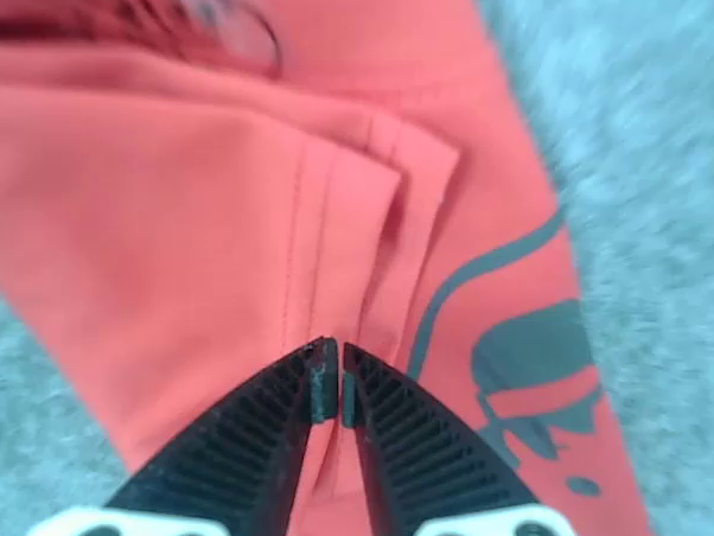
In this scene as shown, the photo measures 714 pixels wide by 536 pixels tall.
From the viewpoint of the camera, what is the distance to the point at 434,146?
0.364 ft

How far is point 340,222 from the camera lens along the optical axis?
0.120 metres

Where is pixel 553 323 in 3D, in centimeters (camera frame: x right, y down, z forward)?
(4.9, 1.4, 13.2)

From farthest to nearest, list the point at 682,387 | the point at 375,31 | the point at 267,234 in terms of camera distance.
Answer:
the point at 682,387 > the point at 267,234 > the point at 375,31

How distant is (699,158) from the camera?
117 mm

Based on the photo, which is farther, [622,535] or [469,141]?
[622,535]

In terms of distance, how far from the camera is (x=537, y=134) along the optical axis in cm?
11.5

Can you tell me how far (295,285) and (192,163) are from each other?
0.036 meters

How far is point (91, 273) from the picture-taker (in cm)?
13.0

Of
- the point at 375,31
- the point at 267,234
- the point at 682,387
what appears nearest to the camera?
the point at 375,31

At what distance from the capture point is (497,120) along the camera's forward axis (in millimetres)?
109

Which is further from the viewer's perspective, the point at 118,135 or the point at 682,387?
the point at 682,387

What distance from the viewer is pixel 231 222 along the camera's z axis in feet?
0.408

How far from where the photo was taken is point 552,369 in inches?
5.37

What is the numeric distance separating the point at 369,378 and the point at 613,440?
0.263ft

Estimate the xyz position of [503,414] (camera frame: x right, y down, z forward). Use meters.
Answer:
(0.039, 0.039, 0.142)

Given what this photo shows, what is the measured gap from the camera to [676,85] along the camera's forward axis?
0.363 feet

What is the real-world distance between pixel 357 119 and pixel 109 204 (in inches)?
2.34

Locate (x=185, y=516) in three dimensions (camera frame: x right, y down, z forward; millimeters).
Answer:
(-25, 36, 79)

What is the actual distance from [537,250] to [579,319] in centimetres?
2.7

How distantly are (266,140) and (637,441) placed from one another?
13.3 centimetres

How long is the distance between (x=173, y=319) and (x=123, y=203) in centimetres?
3.1
